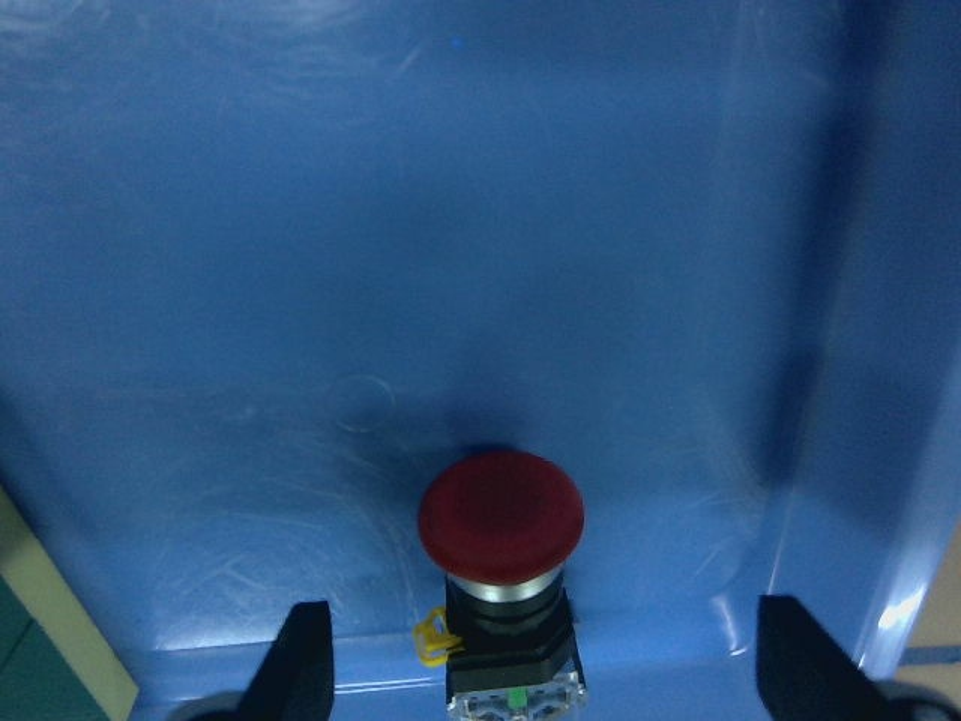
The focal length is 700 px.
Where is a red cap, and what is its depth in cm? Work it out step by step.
Pixel: (502, 514)
Edge pixels: (419, 517), (583, 517)
Size in the image = 583 − 419 = 164 px
True size ≈ 3.8 cm
Depth = focal length × true size ÷ size in the image = 700 × 3.8 ÷ 164 = 16.2 cm
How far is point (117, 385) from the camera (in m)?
0.163
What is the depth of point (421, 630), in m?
0.183
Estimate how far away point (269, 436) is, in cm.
17.3
